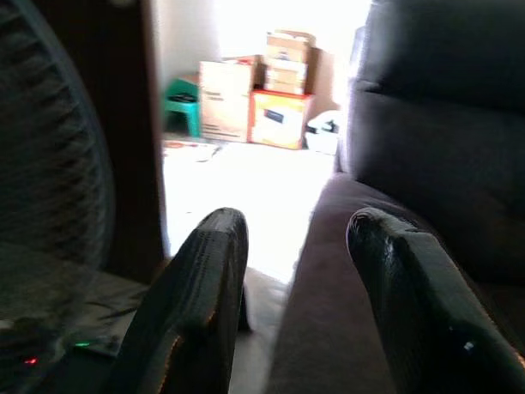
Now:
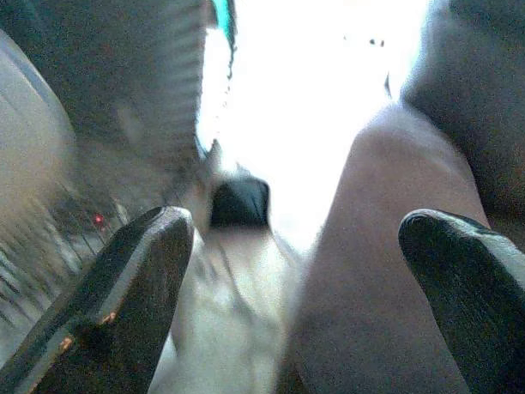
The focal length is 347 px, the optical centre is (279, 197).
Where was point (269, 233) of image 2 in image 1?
[252, 336]
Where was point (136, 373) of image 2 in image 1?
on the gripper
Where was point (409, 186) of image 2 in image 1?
hidden
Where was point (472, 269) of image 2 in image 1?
on the gripper
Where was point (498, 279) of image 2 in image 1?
on the gripper
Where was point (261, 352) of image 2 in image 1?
out of view
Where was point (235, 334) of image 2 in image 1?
out of view
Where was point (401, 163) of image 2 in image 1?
hidden
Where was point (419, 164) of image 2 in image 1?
hidden
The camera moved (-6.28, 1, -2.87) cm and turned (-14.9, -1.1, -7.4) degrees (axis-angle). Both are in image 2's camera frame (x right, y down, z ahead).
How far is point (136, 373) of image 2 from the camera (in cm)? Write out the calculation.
Same point in image 1: it moves with the camera, so can't triangulate
Depth by eye ≈ 6.8 cm
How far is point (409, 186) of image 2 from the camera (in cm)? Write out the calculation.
Same point in image 1: hidden, so can't triangulate
Depth by eye ≈ 45.5 cm
